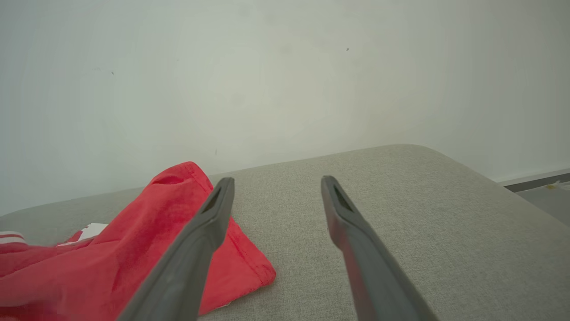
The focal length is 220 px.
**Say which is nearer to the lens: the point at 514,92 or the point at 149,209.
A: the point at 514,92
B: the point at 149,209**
B

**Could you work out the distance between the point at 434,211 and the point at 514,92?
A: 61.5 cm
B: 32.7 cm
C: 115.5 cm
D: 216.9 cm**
A

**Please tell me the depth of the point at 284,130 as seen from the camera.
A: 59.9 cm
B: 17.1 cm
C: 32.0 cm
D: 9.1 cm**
A

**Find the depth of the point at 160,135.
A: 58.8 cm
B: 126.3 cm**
A

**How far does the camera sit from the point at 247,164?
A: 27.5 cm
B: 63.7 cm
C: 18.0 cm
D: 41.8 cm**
B

